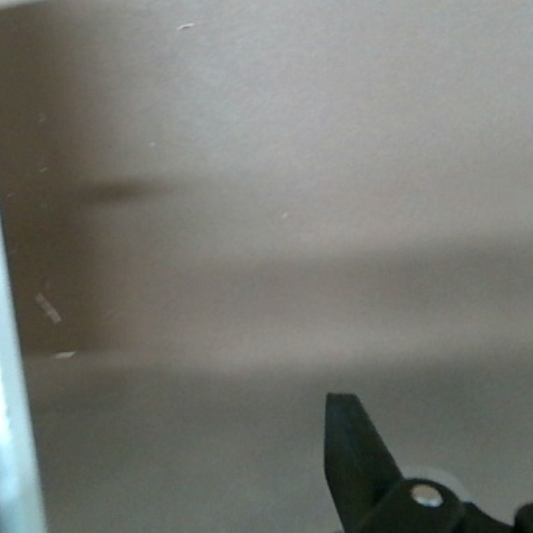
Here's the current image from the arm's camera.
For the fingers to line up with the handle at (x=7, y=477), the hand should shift 3.3 centimetres left.
